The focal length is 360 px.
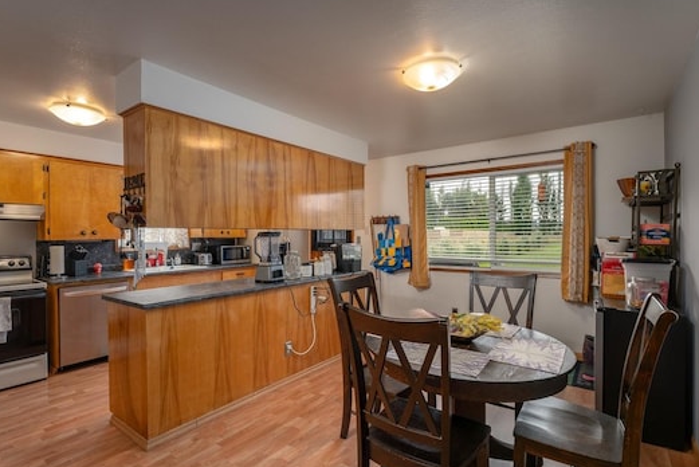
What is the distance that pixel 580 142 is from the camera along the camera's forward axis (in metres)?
3.53

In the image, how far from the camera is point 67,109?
113 inches

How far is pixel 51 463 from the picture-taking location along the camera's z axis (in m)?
2.13

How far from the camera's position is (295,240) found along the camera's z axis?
4755 mm

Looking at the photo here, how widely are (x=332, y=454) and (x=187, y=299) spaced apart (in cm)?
135

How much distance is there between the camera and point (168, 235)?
511cm

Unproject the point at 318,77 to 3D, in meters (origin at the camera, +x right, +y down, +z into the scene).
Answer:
(-0.22, -1.09, 2.51)

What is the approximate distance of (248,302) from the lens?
9.46ft

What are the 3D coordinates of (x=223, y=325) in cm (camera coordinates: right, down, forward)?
(-94, 69, 269)

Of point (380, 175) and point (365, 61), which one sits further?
point (380, 175)

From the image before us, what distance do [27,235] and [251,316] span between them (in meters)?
2.81

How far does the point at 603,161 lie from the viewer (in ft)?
11.6

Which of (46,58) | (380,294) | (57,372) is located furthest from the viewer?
(380,294)

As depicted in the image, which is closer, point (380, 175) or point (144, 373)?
point (144, 373)

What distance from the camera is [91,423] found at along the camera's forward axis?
8.47 feet

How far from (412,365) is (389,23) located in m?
1.71

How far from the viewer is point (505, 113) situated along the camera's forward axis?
10.7 feet

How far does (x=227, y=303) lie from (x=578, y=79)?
3.06 m

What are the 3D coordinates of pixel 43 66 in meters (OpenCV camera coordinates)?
(-1.98, -1.08, 2.33)

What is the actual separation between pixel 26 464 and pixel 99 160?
3.13 m

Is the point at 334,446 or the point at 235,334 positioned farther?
the point at 235,334

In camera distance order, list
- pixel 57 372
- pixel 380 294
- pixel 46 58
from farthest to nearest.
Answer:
pixel 380 294 > pixel 57 372 > pixel 46 58

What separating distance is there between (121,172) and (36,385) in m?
2.33
